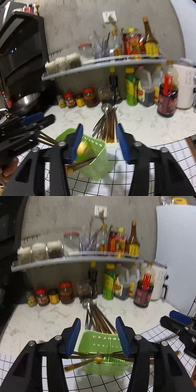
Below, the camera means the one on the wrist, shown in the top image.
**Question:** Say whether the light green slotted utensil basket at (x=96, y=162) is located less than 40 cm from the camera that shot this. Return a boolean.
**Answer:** true

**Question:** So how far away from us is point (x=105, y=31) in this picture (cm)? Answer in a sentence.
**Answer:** The z-distance from the camera to point (x=105, y=31) is 49.9 cm.

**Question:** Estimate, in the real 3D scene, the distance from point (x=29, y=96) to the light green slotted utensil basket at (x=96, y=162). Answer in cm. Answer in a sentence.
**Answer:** Between point (x=29, y=96) and the light green slotted utensil basket at (x=96, y=162), the distance is 92.9 cm.

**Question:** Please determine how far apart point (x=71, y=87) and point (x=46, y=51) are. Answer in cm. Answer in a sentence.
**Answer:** The 3D distance between point (x=71, y=87) and point (x=46, y=51) comes to 38.2 cm.

